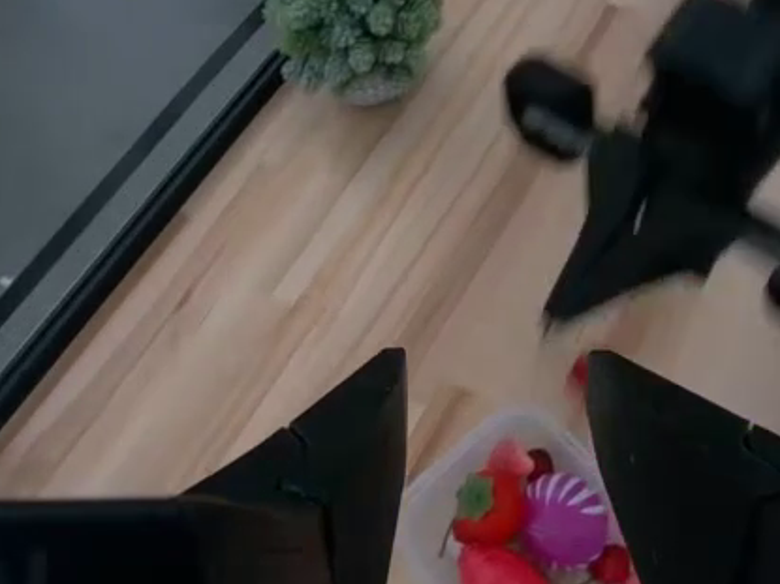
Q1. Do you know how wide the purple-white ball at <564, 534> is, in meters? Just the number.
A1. 0.045

